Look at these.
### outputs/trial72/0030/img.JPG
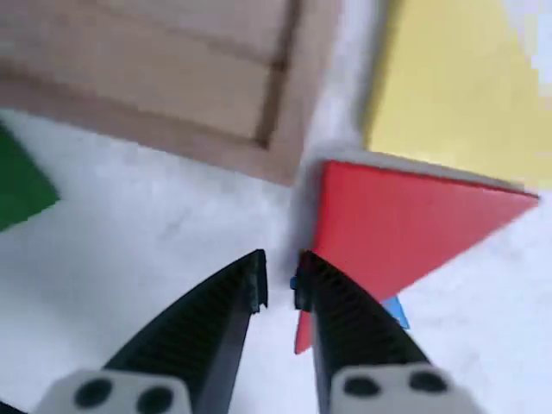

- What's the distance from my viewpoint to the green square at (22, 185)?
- 129 millimetres.
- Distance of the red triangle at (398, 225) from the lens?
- 133 millimetres.
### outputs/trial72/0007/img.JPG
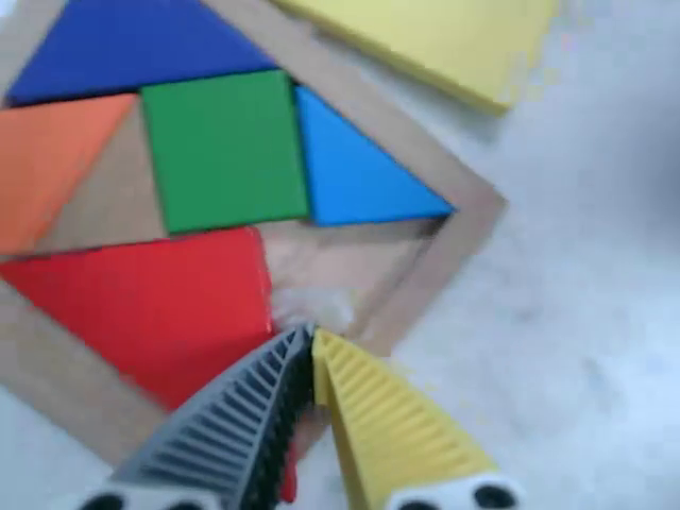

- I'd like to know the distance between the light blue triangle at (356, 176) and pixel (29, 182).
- 80 millimetres.
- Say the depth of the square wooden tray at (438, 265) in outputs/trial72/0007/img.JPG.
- 120 millimetres.
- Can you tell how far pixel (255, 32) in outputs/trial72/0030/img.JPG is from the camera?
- 108 millimetres.
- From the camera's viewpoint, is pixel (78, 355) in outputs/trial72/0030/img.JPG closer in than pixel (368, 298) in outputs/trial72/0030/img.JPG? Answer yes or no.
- No.
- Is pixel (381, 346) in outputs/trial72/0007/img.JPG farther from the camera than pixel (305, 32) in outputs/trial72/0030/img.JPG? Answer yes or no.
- Yes.
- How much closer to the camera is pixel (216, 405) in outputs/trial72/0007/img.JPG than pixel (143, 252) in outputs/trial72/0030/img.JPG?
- 50 millimetres.
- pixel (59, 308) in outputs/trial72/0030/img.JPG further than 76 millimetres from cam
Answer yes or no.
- Yes.
